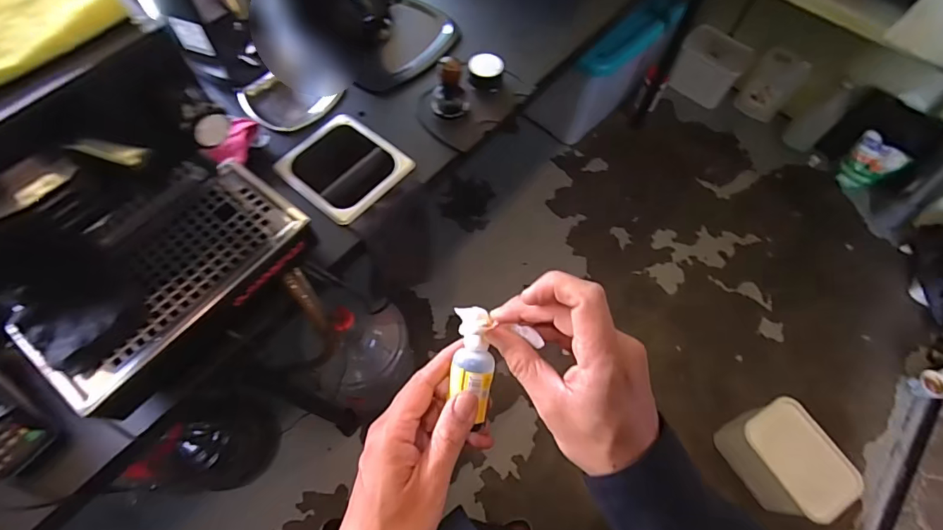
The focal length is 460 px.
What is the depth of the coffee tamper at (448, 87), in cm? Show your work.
Opposite edges: (443, 57), (453, 118)
Real size ≈ 10.5 cm
Apparent size = sqrt((453 - 443)^2 + (118 - 57)^2) = 62 px
Distance = focal length * real size / apparent size = 460 * 10.5 / 62 = 77.9 cm
